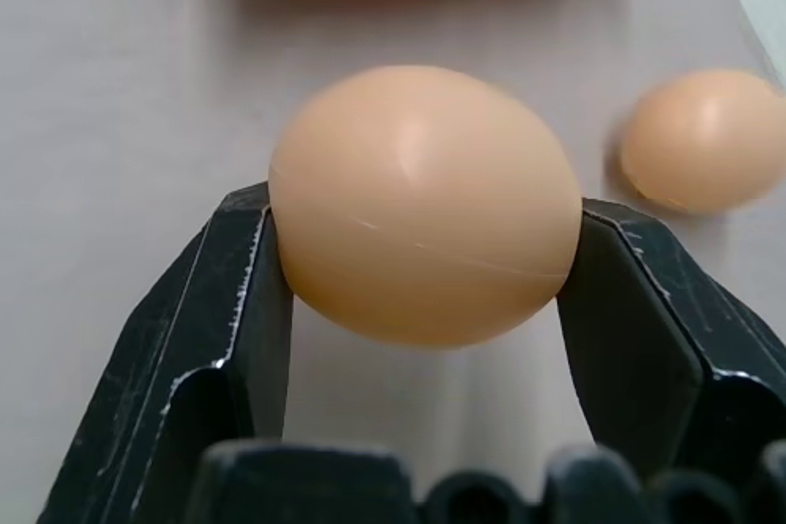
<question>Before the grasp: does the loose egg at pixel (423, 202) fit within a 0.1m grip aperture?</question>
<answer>yes</answer>
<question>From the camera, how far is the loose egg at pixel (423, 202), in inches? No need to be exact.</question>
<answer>It's roughly 3in from the lens.</answer>
